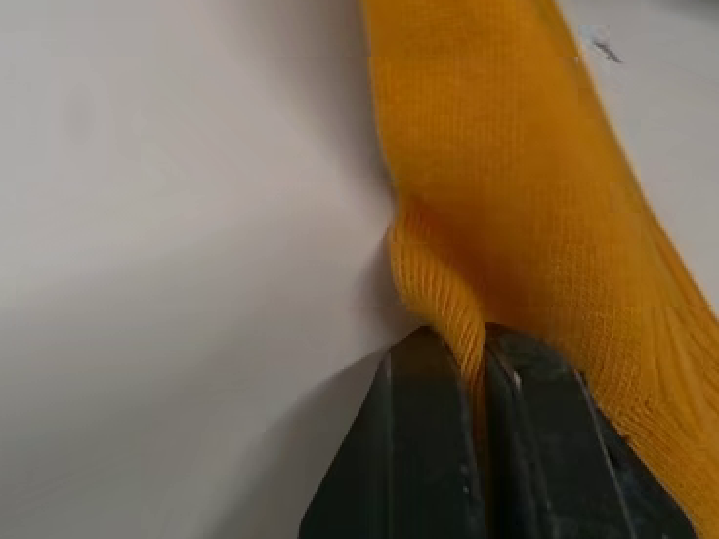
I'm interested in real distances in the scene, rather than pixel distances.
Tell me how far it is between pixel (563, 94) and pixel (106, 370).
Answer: About 72 millimeters.
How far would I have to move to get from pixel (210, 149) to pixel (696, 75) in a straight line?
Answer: About 121 millimeters.
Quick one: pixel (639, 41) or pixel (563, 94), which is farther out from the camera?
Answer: Pixel (639, 41).
